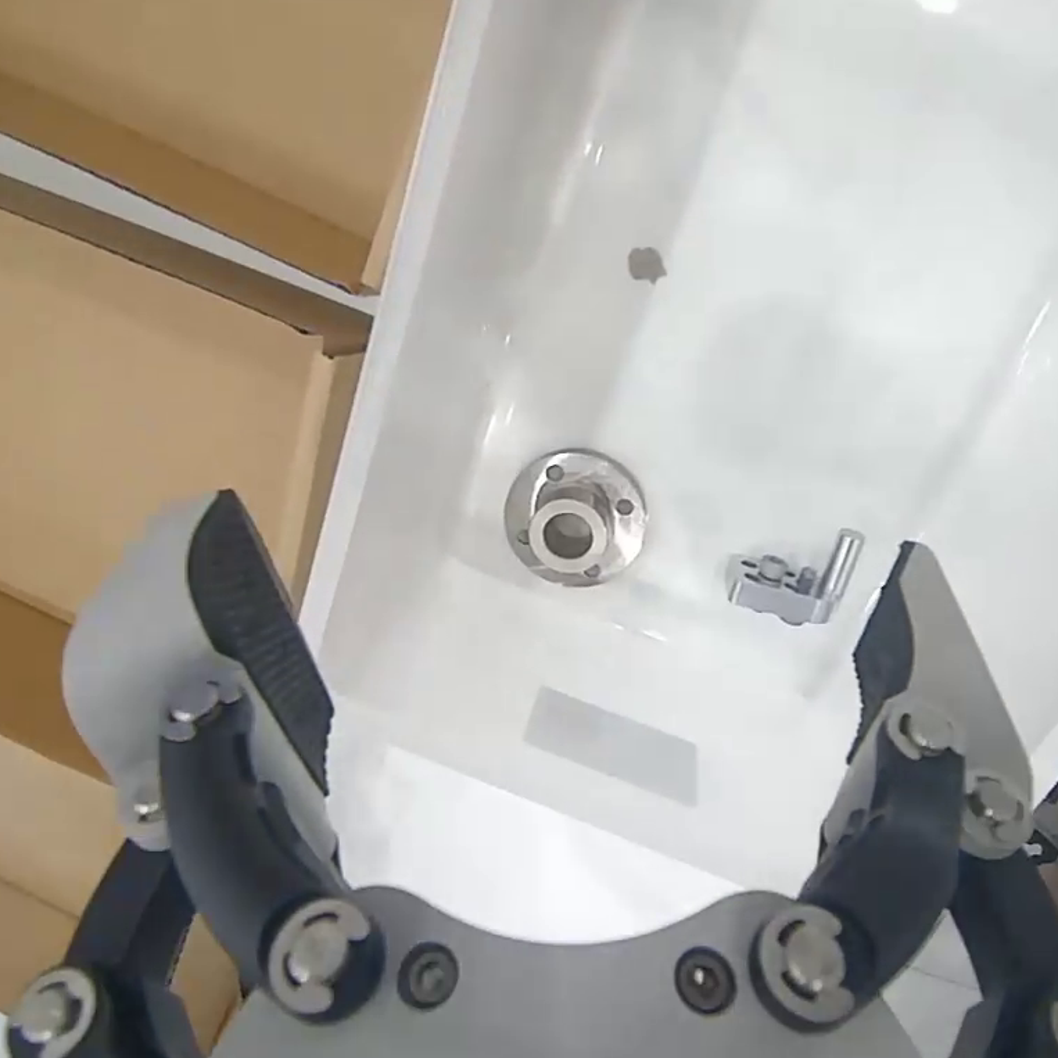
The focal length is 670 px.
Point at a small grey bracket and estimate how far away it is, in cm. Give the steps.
Pixel: (795, 583)
Endpoints: (730, 601), (852, 573)
Span in the image = sqrt((852 - 730)^2 + (601 - 573)^2) = 125 px
Actual span ≈ 4.8 cm
Depth = focal length * actual span / span in the image = 670 * 4.8 / 125 = 25.7 cm
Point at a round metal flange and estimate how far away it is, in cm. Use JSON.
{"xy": [577, 517], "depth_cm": 26.2}
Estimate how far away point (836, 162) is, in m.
0.211
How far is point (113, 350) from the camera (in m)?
0.268
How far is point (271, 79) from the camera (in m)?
0.242
